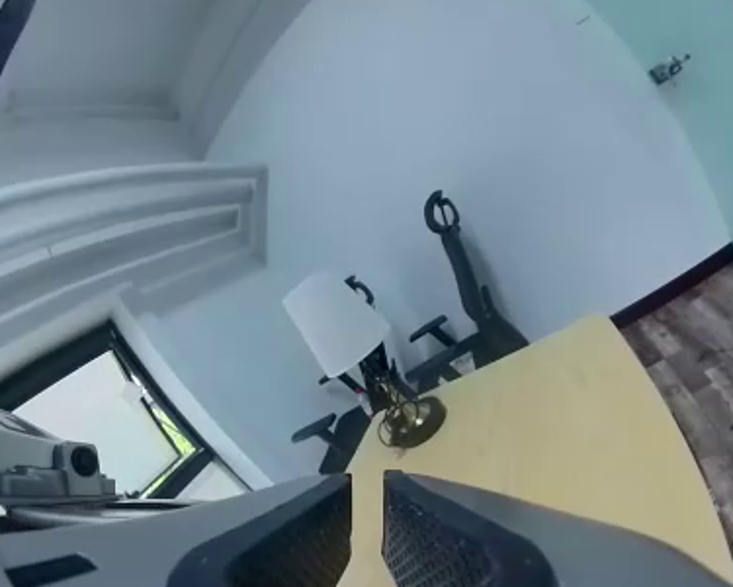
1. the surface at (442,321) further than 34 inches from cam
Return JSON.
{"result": true}
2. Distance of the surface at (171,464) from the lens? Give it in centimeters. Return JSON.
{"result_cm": 131.9}
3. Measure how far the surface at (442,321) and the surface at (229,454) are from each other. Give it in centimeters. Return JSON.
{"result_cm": 133.7}
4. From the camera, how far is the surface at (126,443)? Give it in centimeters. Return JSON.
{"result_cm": 119.8}
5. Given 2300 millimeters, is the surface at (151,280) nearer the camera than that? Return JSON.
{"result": true}
